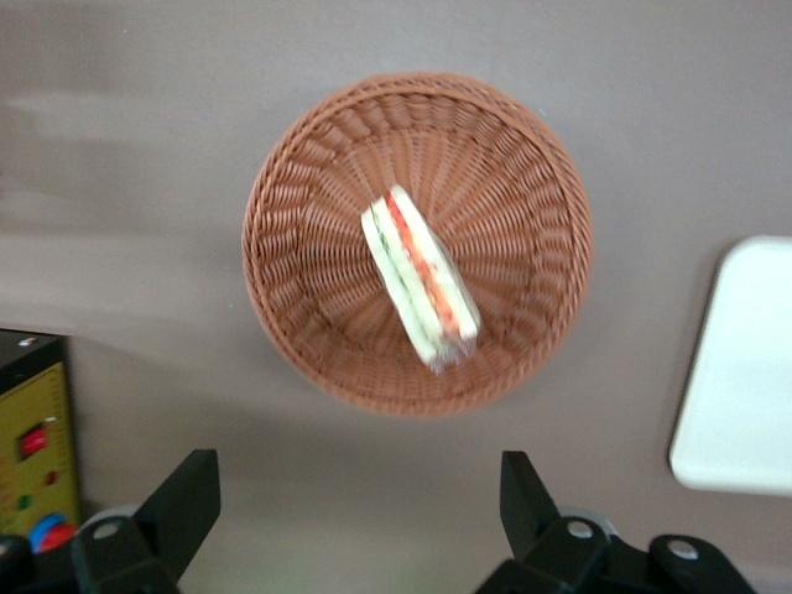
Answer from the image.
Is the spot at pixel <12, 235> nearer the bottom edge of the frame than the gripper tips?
no
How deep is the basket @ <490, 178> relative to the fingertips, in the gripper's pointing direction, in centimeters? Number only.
27.9
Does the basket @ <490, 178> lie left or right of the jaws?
right
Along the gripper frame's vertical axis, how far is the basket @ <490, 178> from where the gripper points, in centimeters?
11.7 up
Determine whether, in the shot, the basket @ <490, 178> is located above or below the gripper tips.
above
